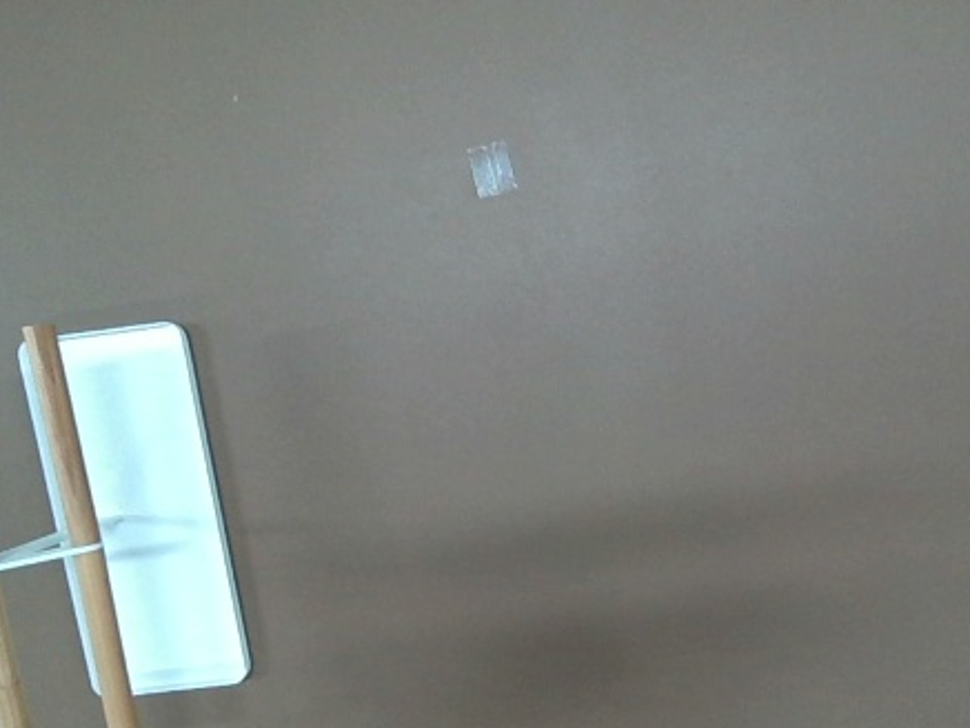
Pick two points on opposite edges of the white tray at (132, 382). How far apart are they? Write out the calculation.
Physical size ≈ 24.1 cm
Edge pixels: (121, 328), (192, 687)
Size in pixels = sqrt((192 - 121)^2 + (687 - 328)^2) = 366 px
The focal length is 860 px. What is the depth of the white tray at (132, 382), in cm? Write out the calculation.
Depth = focal length * physical size / size in pixels = 860 * 24.1 / 366 = 56.6 cm
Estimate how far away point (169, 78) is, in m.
0.520
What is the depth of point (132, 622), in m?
0.570
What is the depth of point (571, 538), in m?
0.559
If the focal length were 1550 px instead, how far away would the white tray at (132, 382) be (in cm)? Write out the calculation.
Depth = focal length * physical size / size in pixels = 1550 * 24.1 / 366 = 102.1 cm
